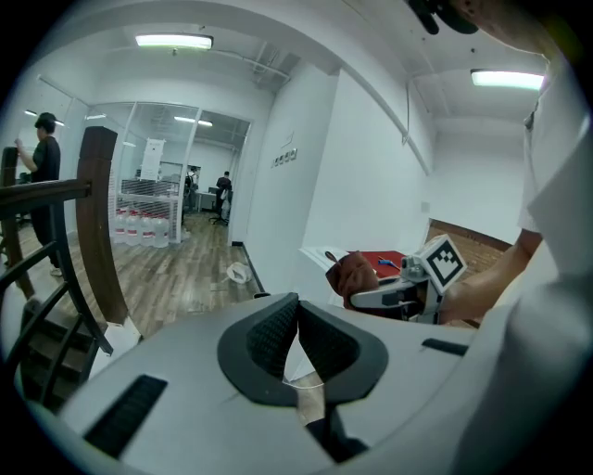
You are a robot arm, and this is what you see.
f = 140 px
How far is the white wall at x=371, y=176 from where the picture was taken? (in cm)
Approx. 102.9 centimeters
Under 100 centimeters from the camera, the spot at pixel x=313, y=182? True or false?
True
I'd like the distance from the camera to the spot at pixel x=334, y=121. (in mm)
Approx. 738 millimeters
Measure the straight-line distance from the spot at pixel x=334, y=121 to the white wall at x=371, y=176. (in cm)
Approx. 52.8 centimeters
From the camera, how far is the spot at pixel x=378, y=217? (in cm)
Approx. 123.3 centimeters
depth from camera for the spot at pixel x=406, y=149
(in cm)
Approx. 122.7 centimeters
